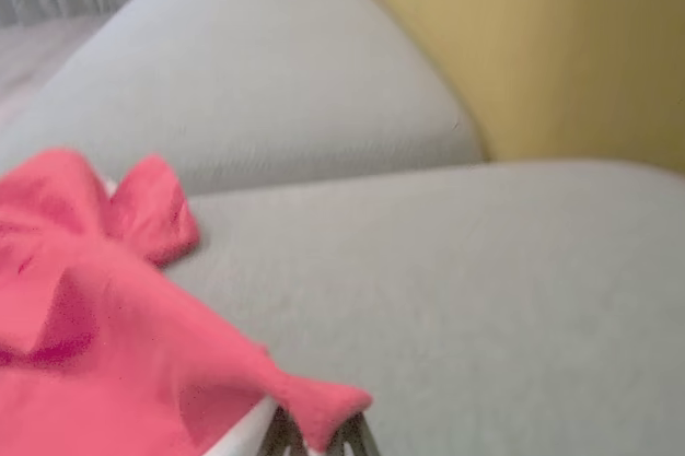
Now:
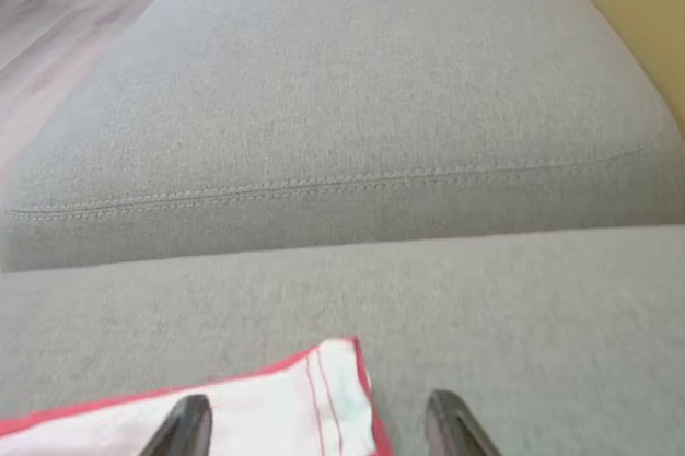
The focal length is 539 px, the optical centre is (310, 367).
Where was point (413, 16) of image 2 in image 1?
[285, 57]
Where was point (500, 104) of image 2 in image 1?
[346, 109]
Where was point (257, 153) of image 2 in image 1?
[175, 146]
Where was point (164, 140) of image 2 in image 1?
[101, 141]
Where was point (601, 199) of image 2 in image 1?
[418, 169]
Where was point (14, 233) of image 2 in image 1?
out of view
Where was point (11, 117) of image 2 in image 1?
out of view
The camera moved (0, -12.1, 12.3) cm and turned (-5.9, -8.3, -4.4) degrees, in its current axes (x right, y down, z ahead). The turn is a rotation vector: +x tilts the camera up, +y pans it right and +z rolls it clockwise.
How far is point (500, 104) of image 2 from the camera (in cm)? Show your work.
In image 1: (346, 109)
Lens distortion: small
Corrected for the turn = (346, 109) rotated by (5.9, 8.3, 4.4) degrees = (454, 37)
Disparity in y = 37 - 104 = -67 px
Pixels from centre = 37 - 367 = -330 px
Depth = (focal length * move down - pixels from centre * move ahead) / disparity = (539 * (-12.1) - (-330) * 12.3) / (-67) = (-6521.9 - (-4059)) / (-67) = -2462.9 / (-67) = 36.8 cm
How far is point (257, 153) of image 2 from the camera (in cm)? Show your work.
In image 1: (175, 146)
Lens distortion: small
Corrected for the turn = (175, 146) rotated by (5.9, 8.3, 4.4) degrees = (271, 77)
Disparity in y = 77 - 153 = -76 px
Pixels from centre = 77 - 367 = -290 px
Depth = (focal length * move down - pixels from centre * move ahead) / disparity = (539 * (-12.1) - (-290) * 12.3) / (-76) = (-6521.9 - (-3567)) / (-76) = -2954.9 / (-76) = 38.9 cm
